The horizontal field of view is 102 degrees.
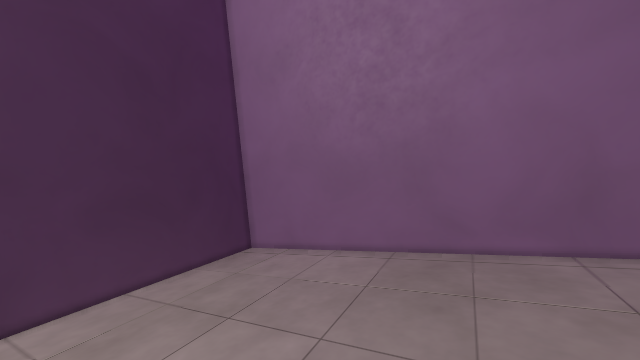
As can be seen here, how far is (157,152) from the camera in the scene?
3.919 ft

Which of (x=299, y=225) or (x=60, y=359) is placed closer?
(x=60, y=359)

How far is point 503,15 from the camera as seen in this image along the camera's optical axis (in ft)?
3.147

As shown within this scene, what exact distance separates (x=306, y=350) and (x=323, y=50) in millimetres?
1291

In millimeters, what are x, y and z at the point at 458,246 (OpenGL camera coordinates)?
(566, -272, -1060)

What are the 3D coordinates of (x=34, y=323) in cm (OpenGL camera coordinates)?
(-89.5, -45.0, -81.3)

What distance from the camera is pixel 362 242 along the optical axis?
1.265 metres

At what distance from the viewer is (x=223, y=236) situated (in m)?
1.458

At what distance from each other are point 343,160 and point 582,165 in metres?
0.876

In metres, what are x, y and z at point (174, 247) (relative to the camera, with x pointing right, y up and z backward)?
(-0.682, -0.316, -1.215)

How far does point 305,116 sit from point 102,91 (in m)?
0.870

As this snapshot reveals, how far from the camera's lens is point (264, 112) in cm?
153.9

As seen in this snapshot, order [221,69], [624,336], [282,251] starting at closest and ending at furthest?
[624,336] → [282,251] → [221,69]

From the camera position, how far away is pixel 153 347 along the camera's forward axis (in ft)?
2.042

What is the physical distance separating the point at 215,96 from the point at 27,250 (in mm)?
1042

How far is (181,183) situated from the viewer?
4.194 feet

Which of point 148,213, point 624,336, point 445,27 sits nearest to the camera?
point 624,336

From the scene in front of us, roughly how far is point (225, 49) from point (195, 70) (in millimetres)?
311

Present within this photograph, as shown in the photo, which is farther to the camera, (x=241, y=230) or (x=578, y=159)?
(x=241, y=230)

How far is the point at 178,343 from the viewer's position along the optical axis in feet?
2.059

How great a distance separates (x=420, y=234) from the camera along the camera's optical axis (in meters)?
1.131

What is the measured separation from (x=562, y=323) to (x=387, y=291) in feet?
1.279

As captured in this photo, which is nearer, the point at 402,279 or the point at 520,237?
the point at 402,279
